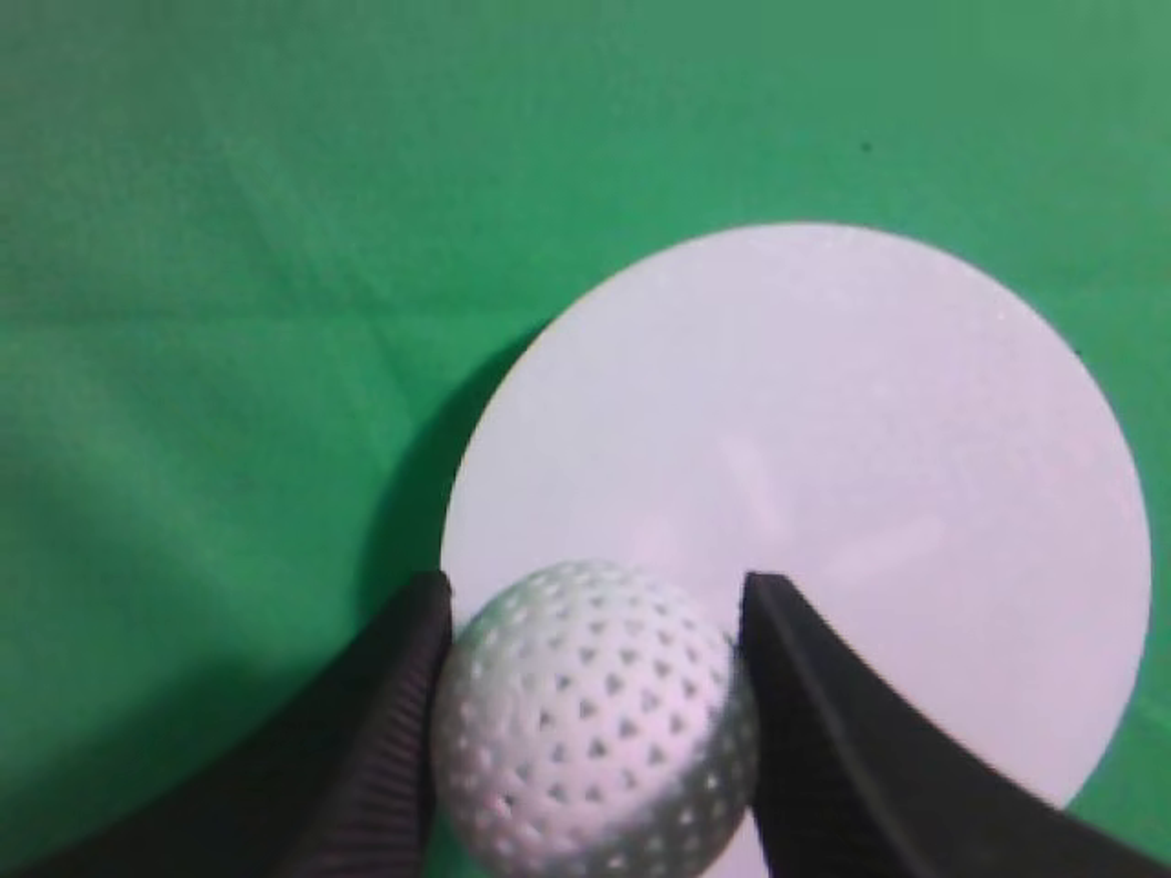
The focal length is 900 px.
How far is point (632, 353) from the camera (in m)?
0.156
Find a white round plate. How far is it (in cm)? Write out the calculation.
Location: (827, 406)
Endpoints: (508, 378), (1150, 573)
Size in pixels = sqrt((1150 - 508)^2 + (573 - 378)^2) = 671 px
Physical size ≈ 11.4 cm
Distance from the camera = focal length * physical size / size in pixels = 900 * 11.4 / 671 = 15.3 cm
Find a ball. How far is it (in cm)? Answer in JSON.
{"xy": [595, 732], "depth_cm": 9.3}
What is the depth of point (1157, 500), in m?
0.155
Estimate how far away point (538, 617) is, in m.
0.101
